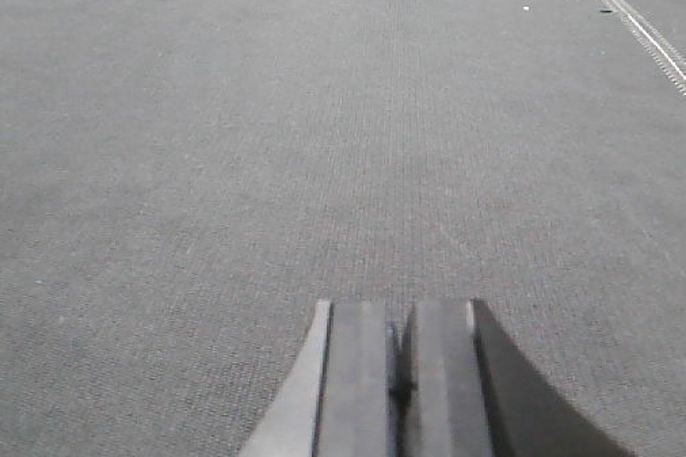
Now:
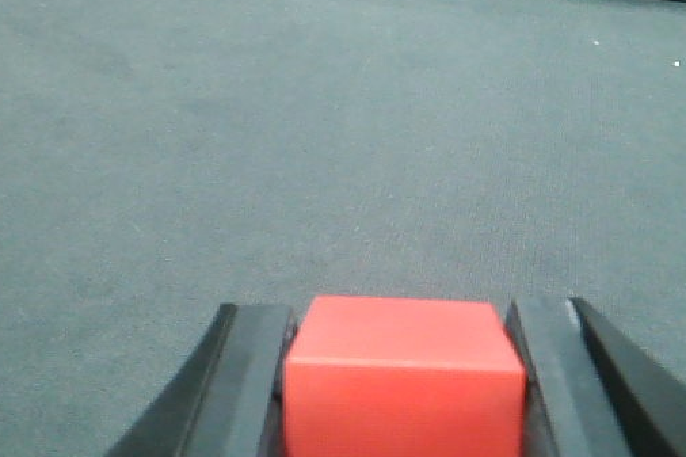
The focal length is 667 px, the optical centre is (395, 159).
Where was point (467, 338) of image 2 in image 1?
moved
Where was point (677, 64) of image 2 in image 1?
[526, 8]
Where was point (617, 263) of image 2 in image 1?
[494, 162]
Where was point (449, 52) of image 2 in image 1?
[291, 7]
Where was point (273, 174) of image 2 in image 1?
[76, 115]
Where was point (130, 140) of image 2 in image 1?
out of view
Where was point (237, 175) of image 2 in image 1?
[28, 119]
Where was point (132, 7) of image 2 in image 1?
out of view
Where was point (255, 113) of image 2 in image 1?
[56, 63]
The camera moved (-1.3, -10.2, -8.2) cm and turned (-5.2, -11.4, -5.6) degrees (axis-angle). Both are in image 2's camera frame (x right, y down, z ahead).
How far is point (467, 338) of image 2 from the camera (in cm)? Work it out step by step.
Same point in image 1: it moved, so can't triangulate
Depth ≈ 10.5 cm
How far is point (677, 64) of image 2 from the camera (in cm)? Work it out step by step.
Same point in image 1: (526, 8)
Lens distortion: small
With the camera's turn undone = (526, 8) rotated by (5.2, 11.4, 5.6) degrees = (696, -48)
Disparity in y = -48 − 64 = -112 px
Pixels from centre = -48 − 159 = -207 px
Depth = (focal length × move down − pixels from centre × move ahead) ÷ disparity = (667 × (-10.2) − (-207) × (-8.2)) ÷ (-112) = (-6803.4 − 1697.4) ÷ (-112) = -8500.8 ÷ (-112) = 75.9 cm
